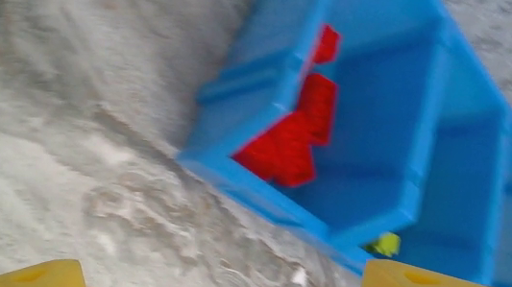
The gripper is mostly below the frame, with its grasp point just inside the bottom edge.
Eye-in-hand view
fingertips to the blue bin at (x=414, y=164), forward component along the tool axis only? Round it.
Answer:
7 in.
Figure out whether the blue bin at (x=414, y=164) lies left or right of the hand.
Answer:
Right.
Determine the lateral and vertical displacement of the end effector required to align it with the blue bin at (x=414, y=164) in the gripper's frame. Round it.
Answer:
Right: 6 in, down: 3 in.
